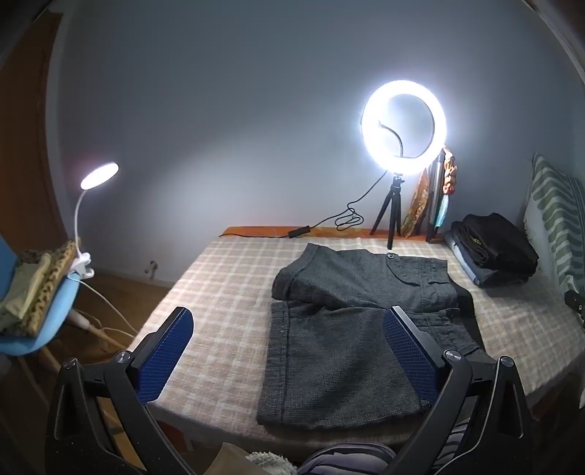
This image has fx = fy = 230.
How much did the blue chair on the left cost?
Can't tell from the photo
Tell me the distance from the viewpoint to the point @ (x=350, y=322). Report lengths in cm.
Around 33.6 cm
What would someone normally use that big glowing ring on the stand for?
Lighting for photos or videos
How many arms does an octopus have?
Eight
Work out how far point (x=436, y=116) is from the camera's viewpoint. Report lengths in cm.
Around 42.3 cm
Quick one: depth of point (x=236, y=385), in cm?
Around 26.7 cm
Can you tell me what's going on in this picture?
A dark grey garment is laid out on a bed with a checked cover, lit by a bright ring light, with a gripper's jaws in the foreground.
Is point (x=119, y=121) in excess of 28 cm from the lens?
Yes
